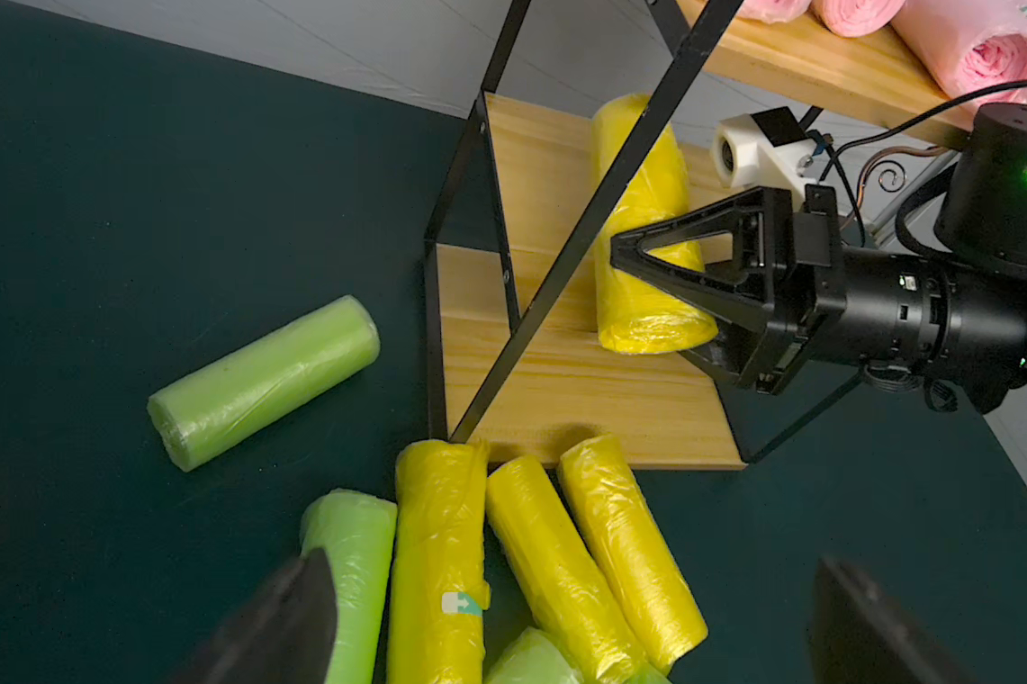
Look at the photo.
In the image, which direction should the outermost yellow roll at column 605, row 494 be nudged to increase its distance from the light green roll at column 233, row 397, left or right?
Right

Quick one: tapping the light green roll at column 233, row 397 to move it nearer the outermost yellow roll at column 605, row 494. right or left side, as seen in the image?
Left

